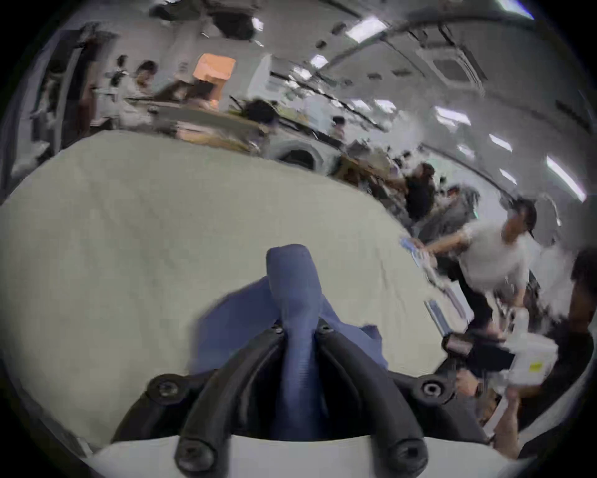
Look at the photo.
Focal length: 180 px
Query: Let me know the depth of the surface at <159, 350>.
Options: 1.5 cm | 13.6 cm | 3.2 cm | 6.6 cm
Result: 13.6 cm
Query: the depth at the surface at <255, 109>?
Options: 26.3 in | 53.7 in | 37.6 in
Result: 37.6 in
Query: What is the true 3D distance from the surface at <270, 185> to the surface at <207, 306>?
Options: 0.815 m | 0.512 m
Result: 0.512 m
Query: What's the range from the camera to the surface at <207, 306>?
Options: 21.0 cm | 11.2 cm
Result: 21.0 cm
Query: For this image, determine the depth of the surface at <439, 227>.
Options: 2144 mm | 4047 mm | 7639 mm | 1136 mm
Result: 1136 mm
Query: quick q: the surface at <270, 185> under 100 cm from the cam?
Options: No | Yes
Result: Yes
